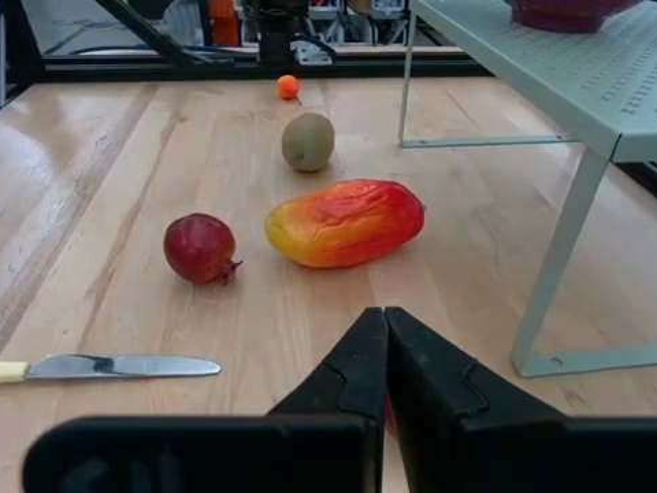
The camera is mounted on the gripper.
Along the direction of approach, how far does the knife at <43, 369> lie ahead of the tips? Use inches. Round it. 5 in
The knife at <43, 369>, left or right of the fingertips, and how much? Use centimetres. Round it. Left by 18 cm
